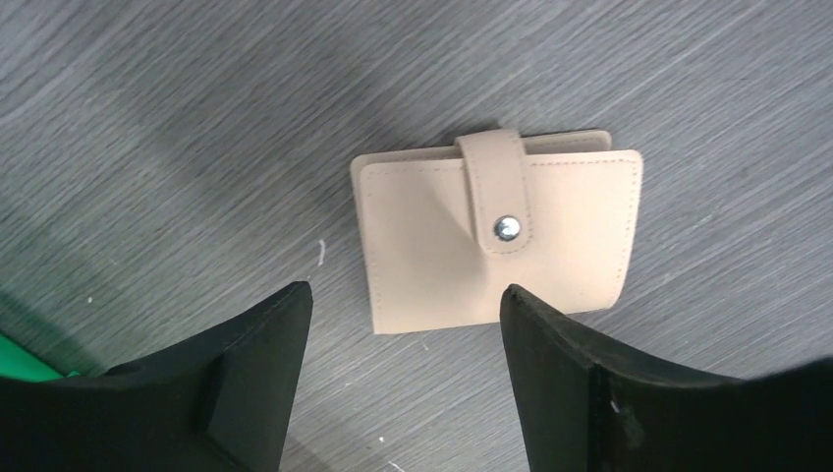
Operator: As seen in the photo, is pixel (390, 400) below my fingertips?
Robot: yes
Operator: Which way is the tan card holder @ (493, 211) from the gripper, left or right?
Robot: right
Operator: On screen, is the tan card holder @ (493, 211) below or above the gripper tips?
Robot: above
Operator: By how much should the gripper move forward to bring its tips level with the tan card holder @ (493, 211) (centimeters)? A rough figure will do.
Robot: 2cm
